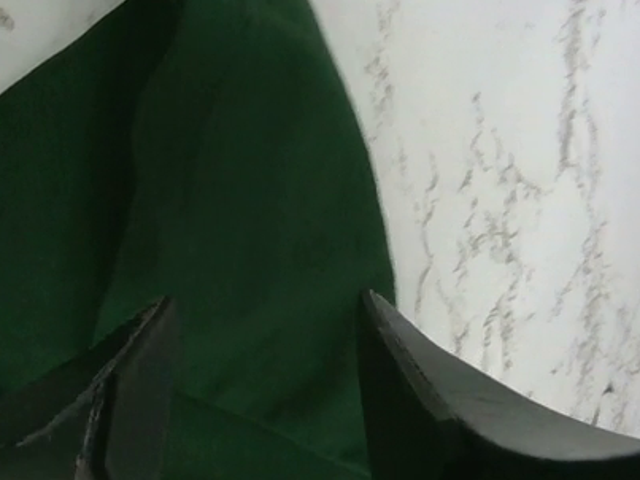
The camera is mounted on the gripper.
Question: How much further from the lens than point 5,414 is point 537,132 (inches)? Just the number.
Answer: 7.7

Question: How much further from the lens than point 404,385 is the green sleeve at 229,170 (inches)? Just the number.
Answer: 3.9

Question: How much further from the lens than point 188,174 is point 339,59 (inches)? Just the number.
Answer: 1.2

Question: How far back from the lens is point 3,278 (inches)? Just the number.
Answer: 7.1

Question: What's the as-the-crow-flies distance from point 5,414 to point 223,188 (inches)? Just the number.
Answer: 5.1

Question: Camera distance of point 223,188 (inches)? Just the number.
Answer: 7.9

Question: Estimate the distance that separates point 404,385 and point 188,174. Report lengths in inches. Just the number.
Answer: 4.7

